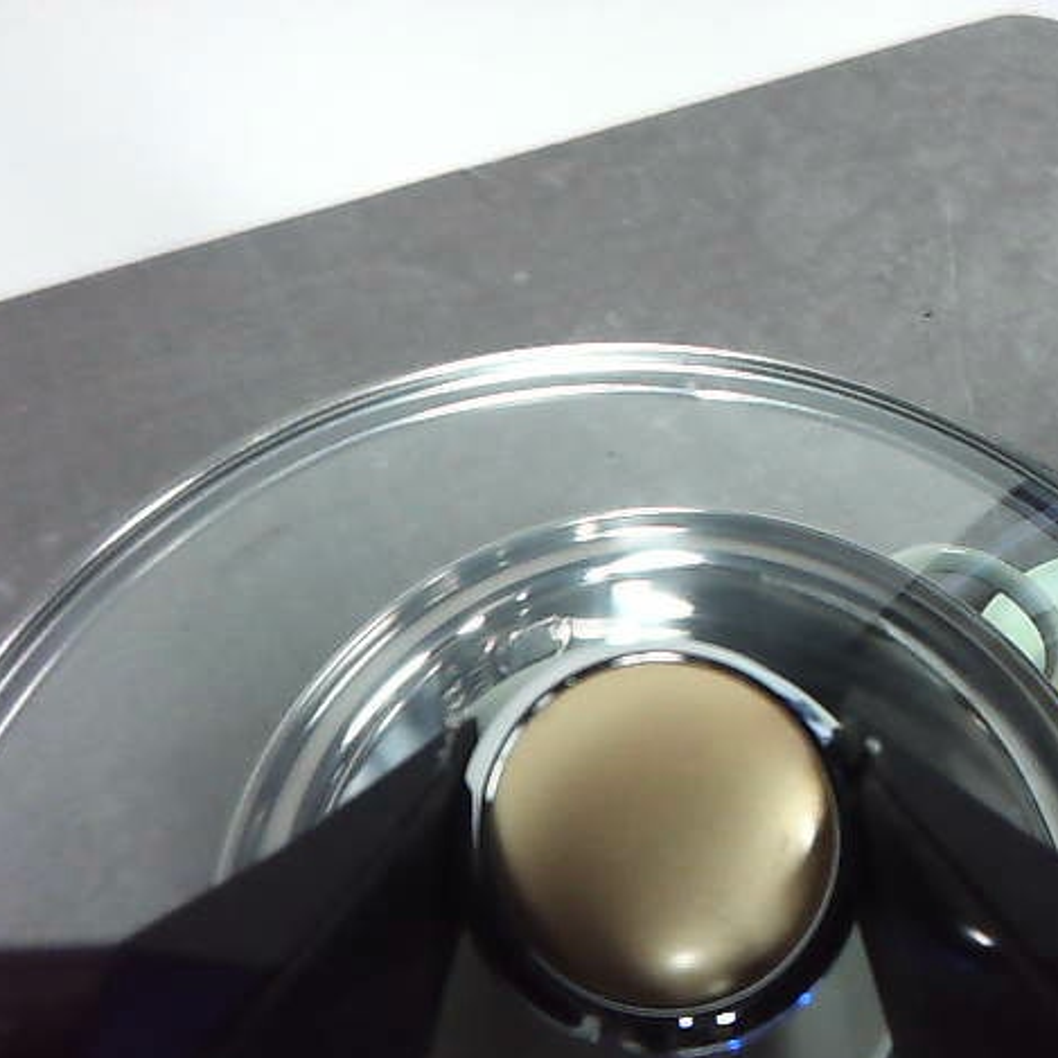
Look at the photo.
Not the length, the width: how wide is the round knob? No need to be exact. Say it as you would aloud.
thirty-six millimetres
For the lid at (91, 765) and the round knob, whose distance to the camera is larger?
the lid
